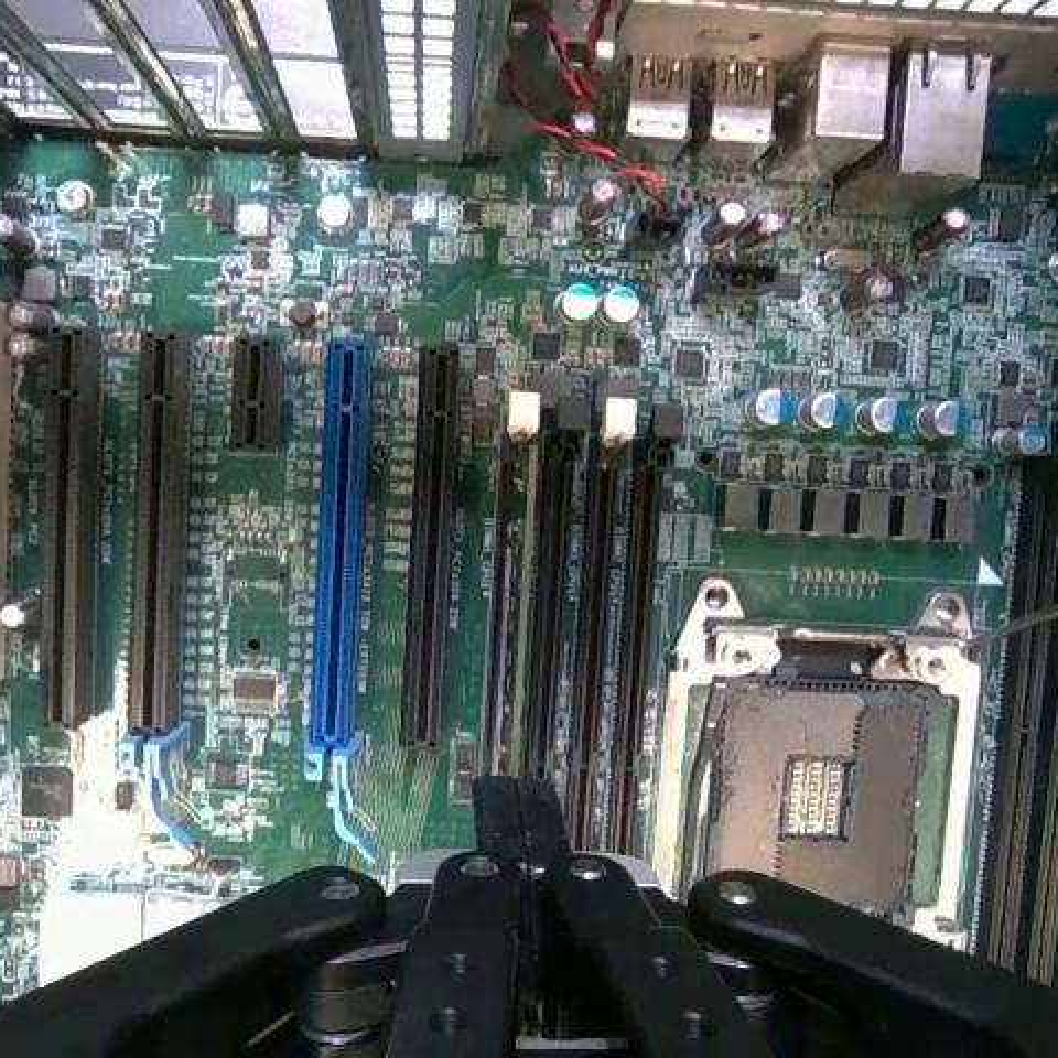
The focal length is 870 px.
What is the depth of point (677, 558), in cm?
20.4
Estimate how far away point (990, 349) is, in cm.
20.3
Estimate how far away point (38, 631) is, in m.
0.200
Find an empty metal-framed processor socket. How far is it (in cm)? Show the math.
Pixel: (825, 761)
Opposite edges: (660, 744), (973, 767)
Size in pixels = sqrt((973 - 660)**2 + (767 - 744)**2) = 314 px
True size ~ 7.8 cm
Depth = focal length * true size / size in pixels = 870 * 7.8 / 314 = 21.6 cm
